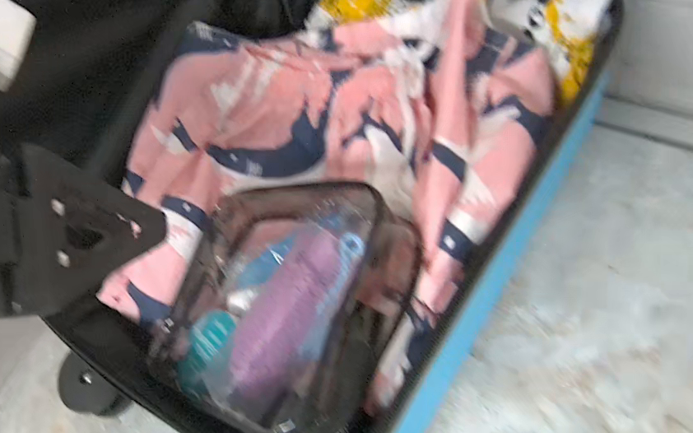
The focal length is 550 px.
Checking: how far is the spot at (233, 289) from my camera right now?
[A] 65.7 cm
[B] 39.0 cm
[B]
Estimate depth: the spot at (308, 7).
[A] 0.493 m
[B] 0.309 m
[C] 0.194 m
[A]
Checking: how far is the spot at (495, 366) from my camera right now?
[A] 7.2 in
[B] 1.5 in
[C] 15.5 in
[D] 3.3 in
[C]
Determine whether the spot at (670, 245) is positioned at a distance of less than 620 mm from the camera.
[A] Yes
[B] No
[A]
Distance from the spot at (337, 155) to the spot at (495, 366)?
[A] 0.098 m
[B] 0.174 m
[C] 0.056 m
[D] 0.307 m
[B]
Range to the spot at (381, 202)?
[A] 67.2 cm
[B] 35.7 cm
[B]
